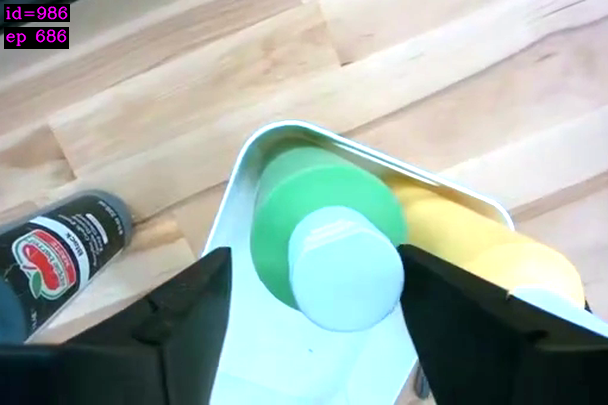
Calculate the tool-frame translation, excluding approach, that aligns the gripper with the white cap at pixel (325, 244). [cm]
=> 0.1 to the right and 1.4 up
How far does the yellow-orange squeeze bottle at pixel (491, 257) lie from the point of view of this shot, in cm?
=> 12.4
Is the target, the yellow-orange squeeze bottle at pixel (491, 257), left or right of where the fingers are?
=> right
